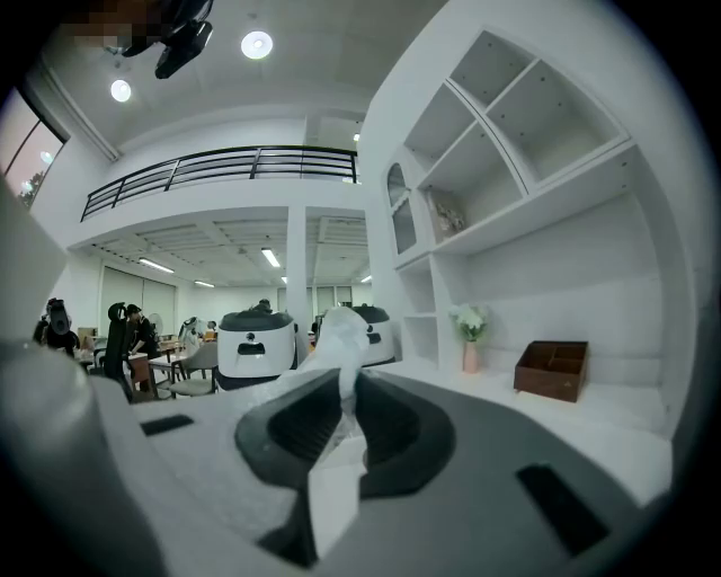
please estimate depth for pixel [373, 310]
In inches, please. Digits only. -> 49.4
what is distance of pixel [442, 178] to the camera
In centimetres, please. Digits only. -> 61.5
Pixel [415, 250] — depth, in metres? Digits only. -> 0.732
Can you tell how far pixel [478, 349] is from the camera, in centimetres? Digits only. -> 57.0
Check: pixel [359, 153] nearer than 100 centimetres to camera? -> no
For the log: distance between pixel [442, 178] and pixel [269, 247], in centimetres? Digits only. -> 318.7
